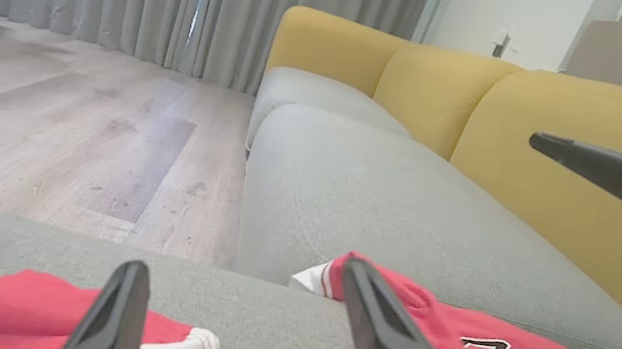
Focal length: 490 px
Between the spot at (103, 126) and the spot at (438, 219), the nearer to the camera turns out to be the spot at (438, 219).
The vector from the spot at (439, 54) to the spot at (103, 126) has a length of 1.38 meters.
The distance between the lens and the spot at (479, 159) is 1.50 meters.
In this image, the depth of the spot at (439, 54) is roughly 2.17 meters.
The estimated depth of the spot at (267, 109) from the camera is 1.74 meters.
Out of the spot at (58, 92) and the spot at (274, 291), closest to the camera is the spot at (274, 291).
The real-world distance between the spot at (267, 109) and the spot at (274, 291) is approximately 1.38 meters.
